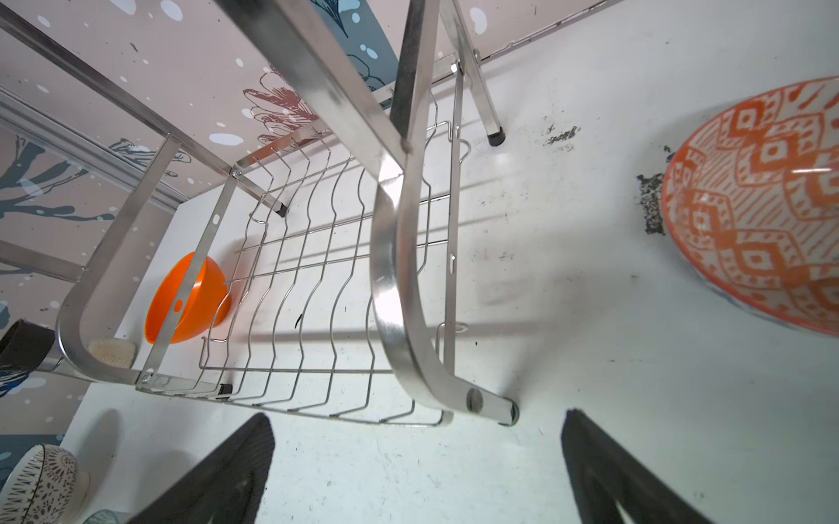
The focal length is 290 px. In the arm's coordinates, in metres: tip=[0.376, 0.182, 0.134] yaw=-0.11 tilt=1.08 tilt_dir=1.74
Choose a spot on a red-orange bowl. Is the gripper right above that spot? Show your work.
Red-orange bowl: pixel (762, 204)
Where the gripper would land: (503, 436)
Gap right in the image ~ 0.165 m
Gap up in the image ~ 0.101 m
Image right, in the arm's axes = (cos(yaw), sin(yaw)) = (cos(-0.11), sin(-0.11)) = (0.994, -0.110)
Image up, in the arm's axes = (-sin(yaw), cos(yaw)) = (0.110, 0.994)
Move = gap right * image right + gap up * image up = 0.165 * (0.994, -0.110) + 0.101 * (0.110, 0.994) = (0.175, 0.082) m
Target = tip + move = (0.376, 0.182) + (0.175, 0.082) = (0.551, 0.264) m
Distance to move = sqrt(0.175**2 + 0.082**2) = 0.193 m
Lined up (within 0.02 m)? 0.193 >= 0.02, so no
